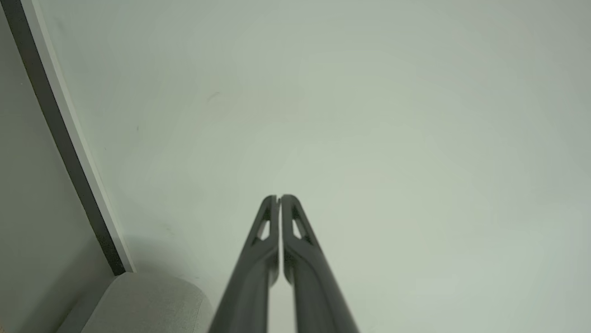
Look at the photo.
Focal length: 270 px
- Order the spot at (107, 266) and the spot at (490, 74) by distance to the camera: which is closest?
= spot at (490, 74)
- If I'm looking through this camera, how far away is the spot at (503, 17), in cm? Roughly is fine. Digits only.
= 51
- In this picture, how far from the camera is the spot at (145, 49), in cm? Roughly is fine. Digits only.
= 51
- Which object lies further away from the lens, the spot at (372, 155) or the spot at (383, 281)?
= spot at (383, 281)
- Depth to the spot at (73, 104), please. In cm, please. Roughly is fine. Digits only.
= 55
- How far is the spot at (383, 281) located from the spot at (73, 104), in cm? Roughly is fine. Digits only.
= 92
